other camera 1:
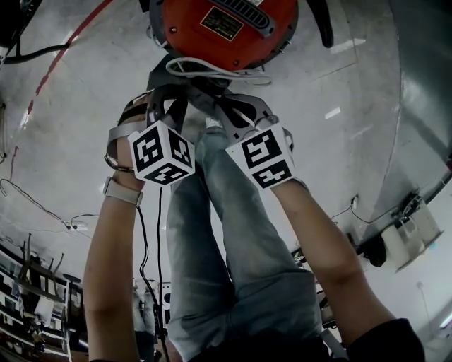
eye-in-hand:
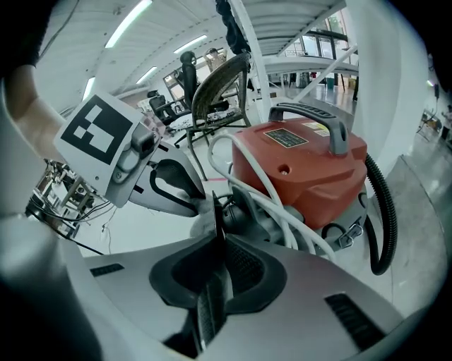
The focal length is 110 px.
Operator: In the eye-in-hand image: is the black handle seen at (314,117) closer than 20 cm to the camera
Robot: Yes.
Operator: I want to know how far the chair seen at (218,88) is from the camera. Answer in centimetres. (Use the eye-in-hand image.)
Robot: Roughly 35.8 cm.
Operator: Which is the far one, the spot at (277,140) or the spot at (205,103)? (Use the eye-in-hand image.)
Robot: The spot at (205,103) is the more distant one.
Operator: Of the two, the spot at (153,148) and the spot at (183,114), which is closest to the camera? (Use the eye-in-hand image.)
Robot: The nearer one is the spot at (153,148).
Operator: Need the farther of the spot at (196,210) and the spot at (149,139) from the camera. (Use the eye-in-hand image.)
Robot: The spot at (196,210) is further away.
